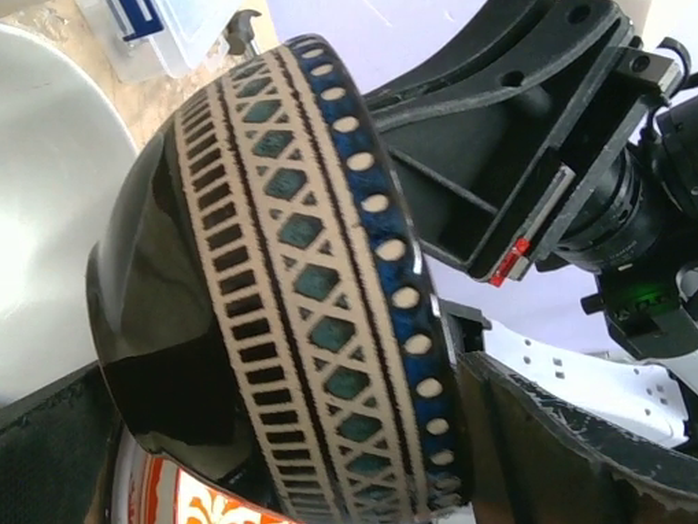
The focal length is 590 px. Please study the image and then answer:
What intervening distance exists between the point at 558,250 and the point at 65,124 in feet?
0.703

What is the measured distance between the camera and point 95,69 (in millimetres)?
303

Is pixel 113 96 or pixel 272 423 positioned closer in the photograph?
pixel 272 423

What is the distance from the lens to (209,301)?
0.098 m

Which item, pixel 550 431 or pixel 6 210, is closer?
pixel 550 431

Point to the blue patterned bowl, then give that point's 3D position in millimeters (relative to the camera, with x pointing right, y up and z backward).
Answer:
(310,275), at (-6, -2, -93)

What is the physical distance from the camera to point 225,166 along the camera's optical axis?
0.100 meters

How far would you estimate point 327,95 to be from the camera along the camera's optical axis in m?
0.102

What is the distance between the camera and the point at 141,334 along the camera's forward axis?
0.107 meters

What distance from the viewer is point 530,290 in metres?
0.730

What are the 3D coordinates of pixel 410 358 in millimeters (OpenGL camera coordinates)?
(10, -15, -94)

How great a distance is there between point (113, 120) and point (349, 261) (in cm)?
15.5

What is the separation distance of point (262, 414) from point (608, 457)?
54 millimetres

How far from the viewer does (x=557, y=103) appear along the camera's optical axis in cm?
20.2

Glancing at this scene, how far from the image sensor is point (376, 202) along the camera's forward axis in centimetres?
9.3

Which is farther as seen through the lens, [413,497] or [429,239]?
[429,239]

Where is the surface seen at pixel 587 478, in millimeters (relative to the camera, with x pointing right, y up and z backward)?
(35, -32, -87)

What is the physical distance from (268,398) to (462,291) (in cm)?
66.1
